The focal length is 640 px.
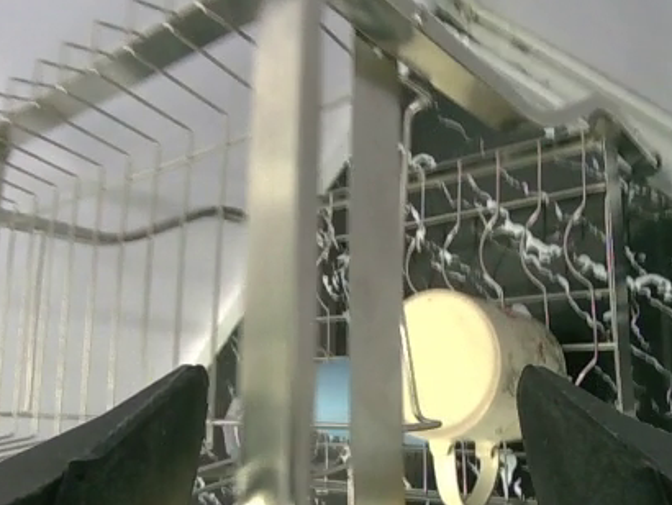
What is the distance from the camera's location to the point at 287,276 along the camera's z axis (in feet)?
0.536

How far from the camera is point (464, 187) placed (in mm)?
628

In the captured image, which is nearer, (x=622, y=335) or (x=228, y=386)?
(x=622, y=335)

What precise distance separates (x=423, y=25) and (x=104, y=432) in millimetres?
187

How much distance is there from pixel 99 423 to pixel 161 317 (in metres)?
0.692

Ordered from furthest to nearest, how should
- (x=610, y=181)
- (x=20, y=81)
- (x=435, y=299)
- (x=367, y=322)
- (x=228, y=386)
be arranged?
(x=228, y=386), (x=20, y=81), (x=610, y=181), (x=435, y=299), (x=367, y=322)

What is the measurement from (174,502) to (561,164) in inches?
20.35

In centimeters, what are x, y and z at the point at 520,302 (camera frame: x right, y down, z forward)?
(16.5, 4.5, 56.5)

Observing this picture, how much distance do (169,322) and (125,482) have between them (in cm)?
71.5

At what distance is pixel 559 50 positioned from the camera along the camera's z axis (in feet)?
1.968

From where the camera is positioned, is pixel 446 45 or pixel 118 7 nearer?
pixel 446 45

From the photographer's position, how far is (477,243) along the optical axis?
60.6 centimetres

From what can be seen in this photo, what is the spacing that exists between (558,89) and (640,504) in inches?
22.68

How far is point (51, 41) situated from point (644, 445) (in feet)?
1.830

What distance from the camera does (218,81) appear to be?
64.0cm

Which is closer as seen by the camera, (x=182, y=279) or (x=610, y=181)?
(x=610, y=181)

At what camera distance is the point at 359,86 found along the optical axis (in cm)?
23.1

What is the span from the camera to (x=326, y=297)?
27.70 inches

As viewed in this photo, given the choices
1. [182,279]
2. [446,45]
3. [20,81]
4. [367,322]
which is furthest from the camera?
[182,279]

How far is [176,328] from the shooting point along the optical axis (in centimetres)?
77.9

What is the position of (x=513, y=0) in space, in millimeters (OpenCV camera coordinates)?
(158, -222, 573)

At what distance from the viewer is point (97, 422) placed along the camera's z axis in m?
0.105

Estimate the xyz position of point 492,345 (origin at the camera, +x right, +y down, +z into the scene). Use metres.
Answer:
(0.100, 0.059, 0.401)
